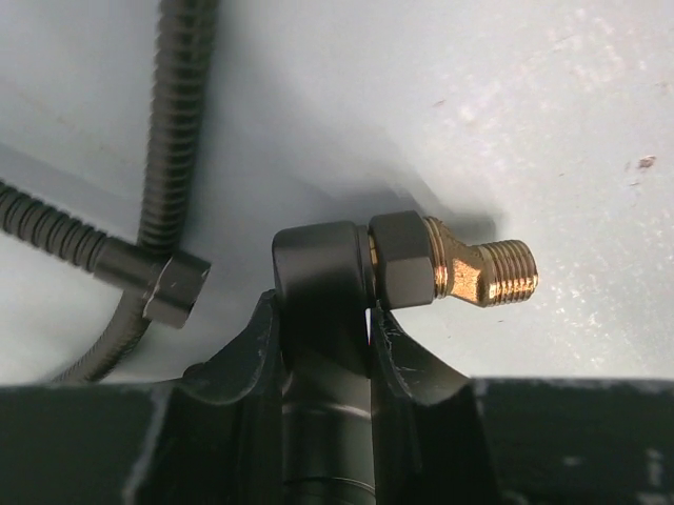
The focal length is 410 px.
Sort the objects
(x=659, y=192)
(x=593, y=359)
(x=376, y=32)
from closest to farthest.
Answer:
1. (x=376, y=32)
2. (x=659, y=192)
3. (x=593, y=359)

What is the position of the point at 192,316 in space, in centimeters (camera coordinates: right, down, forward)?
(-6.1, 2.5, 16.8)

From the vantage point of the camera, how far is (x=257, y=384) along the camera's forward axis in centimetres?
7.7

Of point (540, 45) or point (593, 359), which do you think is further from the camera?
point (593, 359)

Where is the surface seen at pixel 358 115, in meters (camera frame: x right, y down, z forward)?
(0.005, -0.041, 0.120)

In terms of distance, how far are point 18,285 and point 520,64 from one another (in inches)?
7.64

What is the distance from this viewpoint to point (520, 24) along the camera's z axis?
106 mm

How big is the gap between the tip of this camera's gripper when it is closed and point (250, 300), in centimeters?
3.6

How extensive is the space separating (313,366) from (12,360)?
159mm

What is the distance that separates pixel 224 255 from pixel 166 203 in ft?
0.10

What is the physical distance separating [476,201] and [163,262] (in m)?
0.10

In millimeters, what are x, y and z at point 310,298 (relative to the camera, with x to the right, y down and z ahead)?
(-9, 12, 115)

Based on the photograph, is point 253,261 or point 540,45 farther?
point 253,261

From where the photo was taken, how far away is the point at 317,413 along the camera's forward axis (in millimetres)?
119

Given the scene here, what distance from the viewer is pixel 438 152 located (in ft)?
0.41

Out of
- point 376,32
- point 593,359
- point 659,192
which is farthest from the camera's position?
point 593,359

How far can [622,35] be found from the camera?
10.6 cm

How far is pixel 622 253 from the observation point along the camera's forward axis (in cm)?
14.5

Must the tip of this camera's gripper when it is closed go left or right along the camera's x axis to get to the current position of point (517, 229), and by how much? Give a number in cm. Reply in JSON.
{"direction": "right", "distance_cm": 6.3}

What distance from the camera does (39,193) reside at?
138mm

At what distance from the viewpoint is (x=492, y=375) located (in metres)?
0.18

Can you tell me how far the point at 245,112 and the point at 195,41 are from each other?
0.02m

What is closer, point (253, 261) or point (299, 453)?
point (299, 453)

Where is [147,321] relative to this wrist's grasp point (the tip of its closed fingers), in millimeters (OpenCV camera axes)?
(-72, 8, 8)

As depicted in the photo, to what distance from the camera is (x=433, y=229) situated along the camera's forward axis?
0.387 ft

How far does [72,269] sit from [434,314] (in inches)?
5.55

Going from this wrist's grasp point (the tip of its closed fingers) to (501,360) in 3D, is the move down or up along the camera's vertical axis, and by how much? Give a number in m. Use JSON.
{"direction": "down", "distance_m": 0.028}
